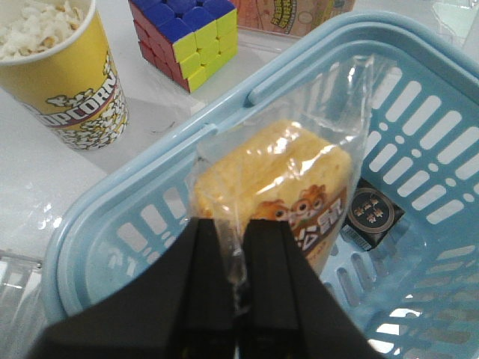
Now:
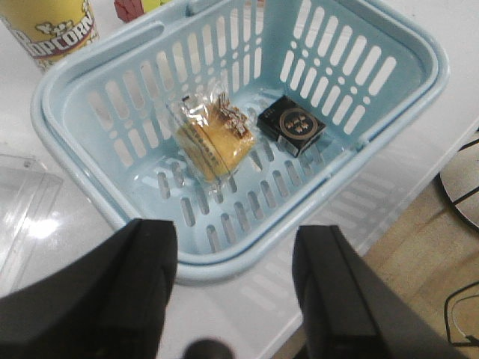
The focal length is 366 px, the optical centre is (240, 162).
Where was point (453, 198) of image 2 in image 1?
out of view
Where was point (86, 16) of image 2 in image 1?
[108, 77]
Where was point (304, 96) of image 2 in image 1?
[375, 169]
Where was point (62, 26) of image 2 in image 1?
[79, 97]
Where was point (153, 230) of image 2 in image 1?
on the gripper
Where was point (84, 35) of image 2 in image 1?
[106, 99]
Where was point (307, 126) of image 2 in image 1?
[381, 213]
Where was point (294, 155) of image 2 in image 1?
[365, 249]
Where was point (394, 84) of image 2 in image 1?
out of view
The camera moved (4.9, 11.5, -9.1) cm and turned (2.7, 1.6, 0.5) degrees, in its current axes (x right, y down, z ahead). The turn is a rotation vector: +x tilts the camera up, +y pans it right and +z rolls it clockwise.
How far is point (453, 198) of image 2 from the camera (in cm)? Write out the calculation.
Match in image 1: out of view, so can't triangulate
Depth by eye ≈ 134.9 cm
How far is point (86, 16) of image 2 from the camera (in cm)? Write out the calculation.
Match in image 1: (108, 77)
Lens distortion: small
With the camera's turn undone = (108, 77) rotated by (-2.7, -1.6, -0.5) degrees = (97, 95)
Disparity in y = 95 − 16 = 79 px
Pixels from centre = 95 − 162 = -67 px
Depth = (focal length × move down − pixels from centre × move ahead) ÷ disparity = (366 × 11.5 − (-67) × (-9.1)) ÷ 79 = (4209 − 609.7) ÷ 79 = 3599.3 ÷ 79 = 45.6 cm
